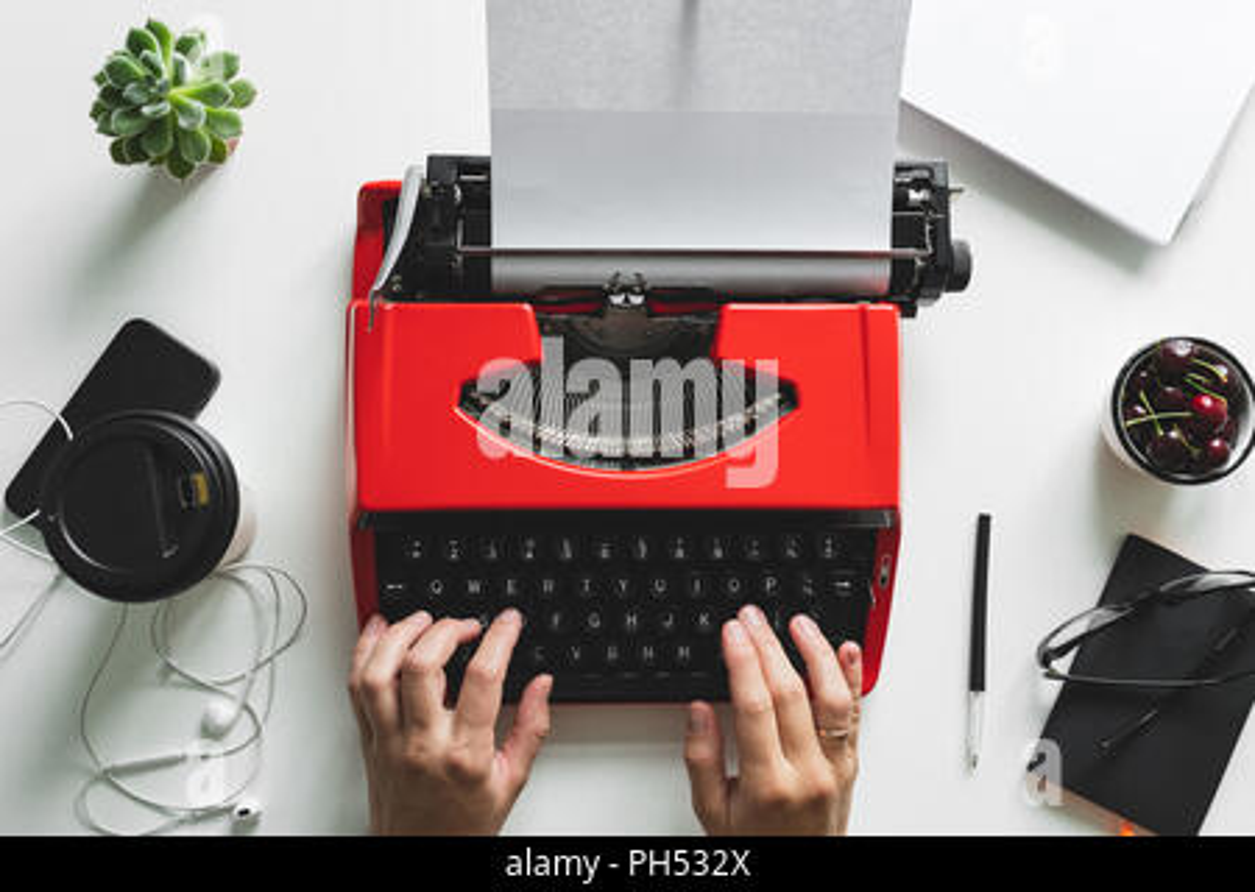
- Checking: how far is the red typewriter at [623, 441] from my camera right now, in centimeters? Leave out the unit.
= 72.6
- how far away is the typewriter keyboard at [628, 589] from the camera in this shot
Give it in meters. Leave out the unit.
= 0.731
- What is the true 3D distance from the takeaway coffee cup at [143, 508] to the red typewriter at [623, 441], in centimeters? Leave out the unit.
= 24.2
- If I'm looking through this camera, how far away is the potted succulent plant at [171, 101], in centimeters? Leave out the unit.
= 72.1
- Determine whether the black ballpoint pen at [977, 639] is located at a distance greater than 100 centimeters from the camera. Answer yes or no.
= no
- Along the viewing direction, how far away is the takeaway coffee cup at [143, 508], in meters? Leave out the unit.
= 0.692
